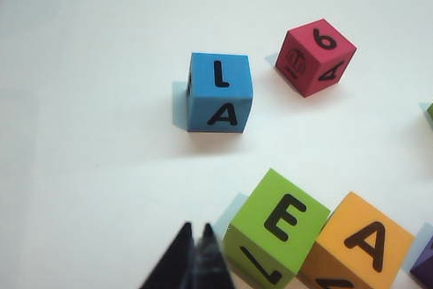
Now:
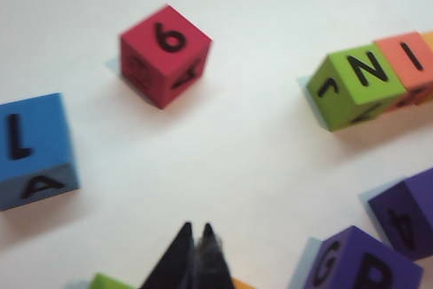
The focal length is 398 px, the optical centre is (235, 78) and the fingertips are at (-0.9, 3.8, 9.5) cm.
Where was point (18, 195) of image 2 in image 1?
[207, 118]
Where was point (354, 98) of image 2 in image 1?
out of view
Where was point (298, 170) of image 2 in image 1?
[417, 170]
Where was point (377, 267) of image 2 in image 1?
out of view
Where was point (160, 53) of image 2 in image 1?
[317, 47]
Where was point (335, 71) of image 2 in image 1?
out of view
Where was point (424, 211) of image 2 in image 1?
out of view
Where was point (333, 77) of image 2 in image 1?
out of view
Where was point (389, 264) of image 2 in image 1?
out of view
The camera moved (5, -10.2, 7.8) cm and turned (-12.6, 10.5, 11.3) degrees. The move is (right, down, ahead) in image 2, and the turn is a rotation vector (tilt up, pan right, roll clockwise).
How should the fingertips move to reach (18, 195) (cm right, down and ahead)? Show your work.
Match in image 1: (207, 118)
Lens distortion: small
With the camera's turn undone = (207, 118) rotated by (12.6, -10.5, -11.3) degrees = (132, 43)
Disparity in y = 43 - 195 = -152 px
Pixels from centre = 43 - 78 = -35 px
Depth = (focal length · move down - pixels from centre · move ahead) / disparity = (398 · (-10.2) - (-35) · 7.8) / (-152) = (-4059.6 - (-273)) / (-152) = -3786.6 / (-152) = 24.9 cm
Right of the camera = (x - centre x) · depth / focal length = (18 - 235) · 24.9 / 398 = -13.6 cm
Down from the camera = (y - centre y) · depth / focal length = (195 - 78) · 24.9 / 398 = 7.3 cm
Offset = (right, down, depth) - fingertips = (-13.6, 7.3, 24.9) - (-0.9, 3.8, 9.5) = (-12.7, 3.5, 15.4) cm
Would the fingertips close on that exact spot? no
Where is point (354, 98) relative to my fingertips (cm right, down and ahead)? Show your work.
Match in image 1: out of view, so can't triangulate
Estimated depth ≈ 30.8 cm
Right of the camera = (x - centre x) · depth / focal length = (354 - 235) · 30.8 / 398 = 9.2 cm
Down from the camera = (y - centre y) · depth / focal length = (98 - 78) · 30.8 / 398 = 1.5 cm
Offset = (right, down, depth) - fingertips = (9.2, 1.5, 30.8) - (-0.9, 3.8, 9.5) = (10.1, -2.3, 21.3) cm
Would the fingertips close on that exact spot? no
